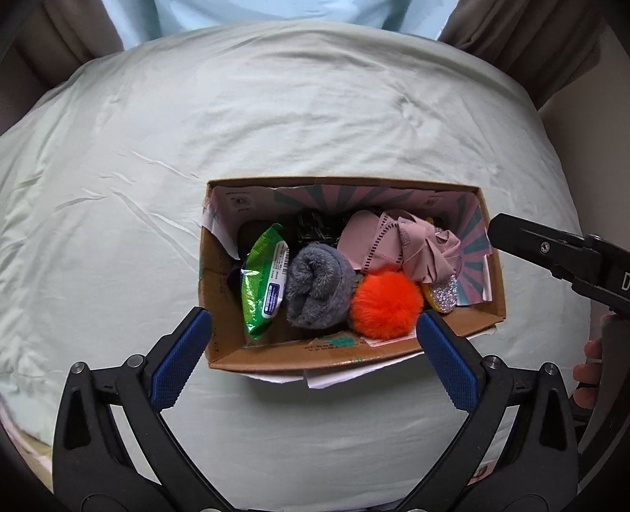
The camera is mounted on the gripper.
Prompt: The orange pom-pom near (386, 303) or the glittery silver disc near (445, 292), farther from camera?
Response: I think the glittery silver disc.

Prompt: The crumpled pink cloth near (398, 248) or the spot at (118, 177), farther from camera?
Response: I think the spot at (118, 177).

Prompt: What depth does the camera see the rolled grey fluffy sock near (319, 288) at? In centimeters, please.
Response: 23.0 cm, roughly.

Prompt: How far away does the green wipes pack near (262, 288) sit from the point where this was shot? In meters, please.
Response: Looks like 0.221 m.

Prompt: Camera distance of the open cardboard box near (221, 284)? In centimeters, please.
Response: 22.7 cm or so.

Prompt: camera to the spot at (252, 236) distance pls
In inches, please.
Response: 11.6 in from the camera.

